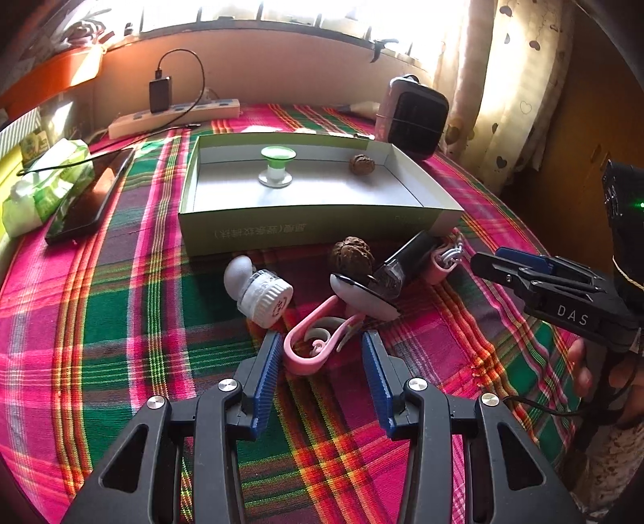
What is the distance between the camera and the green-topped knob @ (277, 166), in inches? 8 in
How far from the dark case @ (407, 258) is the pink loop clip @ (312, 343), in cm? 8 cm
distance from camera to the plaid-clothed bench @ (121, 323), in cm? 11 cm
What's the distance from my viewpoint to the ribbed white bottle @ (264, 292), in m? 0.12 m
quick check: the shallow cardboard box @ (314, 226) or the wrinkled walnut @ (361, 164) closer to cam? The shallow cardboard box
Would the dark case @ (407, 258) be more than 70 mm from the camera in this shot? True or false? True
